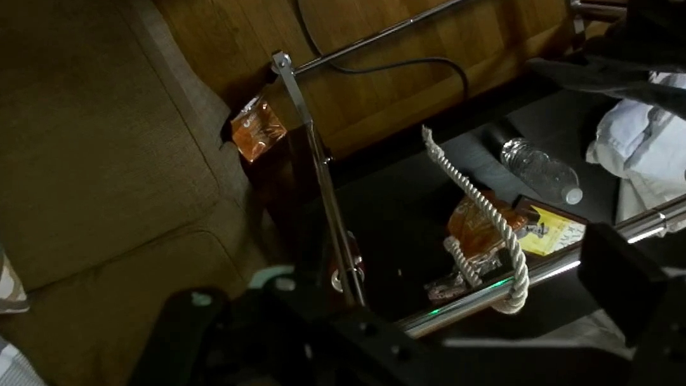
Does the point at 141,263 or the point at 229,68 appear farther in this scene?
the point at 229,68

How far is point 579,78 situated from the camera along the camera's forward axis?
74.5 cm

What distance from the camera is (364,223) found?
86.1cm

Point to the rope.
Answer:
(493, 216)

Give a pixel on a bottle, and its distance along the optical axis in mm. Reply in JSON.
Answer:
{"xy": [541, 172], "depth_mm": 734}

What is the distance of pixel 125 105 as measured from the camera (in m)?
0.71

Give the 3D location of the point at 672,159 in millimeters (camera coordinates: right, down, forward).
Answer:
(586, -60, 800)

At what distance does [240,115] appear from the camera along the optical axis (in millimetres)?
1093

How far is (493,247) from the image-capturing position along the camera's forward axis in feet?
2.52

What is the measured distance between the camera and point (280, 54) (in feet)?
3.40

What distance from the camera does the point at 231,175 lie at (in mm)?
1022

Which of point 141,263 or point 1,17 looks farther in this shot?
point 141,263

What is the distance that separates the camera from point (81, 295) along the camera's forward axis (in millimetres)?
821

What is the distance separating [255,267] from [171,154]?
10.84 inches

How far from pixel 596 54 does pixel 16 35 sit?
34.87 inches

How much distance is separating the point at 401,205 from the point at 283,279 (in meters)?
0.75

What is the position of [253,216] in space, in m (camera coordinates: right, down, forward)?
(-0.200, 0.052, 1.054)

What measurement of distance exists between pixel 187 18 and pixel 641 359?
115.6 cm

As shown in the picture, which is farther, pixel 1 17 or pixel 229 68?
pixel 229 68
